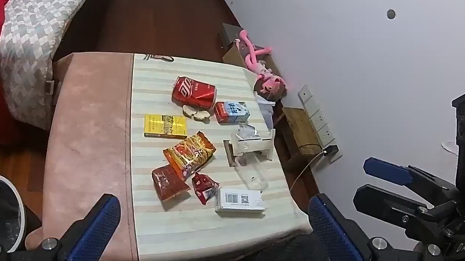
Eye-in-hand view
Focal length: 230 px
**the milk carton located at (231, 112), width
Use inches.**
2.4 in

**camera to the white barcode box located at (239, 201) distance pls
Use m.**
0.454 m

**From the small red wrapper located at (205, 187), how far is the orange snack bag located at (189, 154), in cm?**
8.1 cm

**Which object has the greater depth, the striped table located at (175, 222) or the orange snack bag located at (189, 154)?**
the orange snack bag

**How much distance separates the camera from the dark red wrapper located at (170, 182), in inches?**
16.8 in

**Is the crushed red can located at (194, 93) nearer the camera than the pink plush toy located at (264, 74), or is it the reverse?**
the crushed red can

